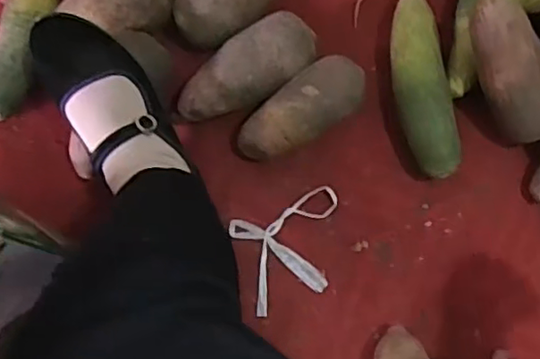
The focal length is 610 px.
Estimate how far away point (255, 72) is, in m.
0.636
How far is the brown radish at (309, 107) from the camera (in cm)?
66.1
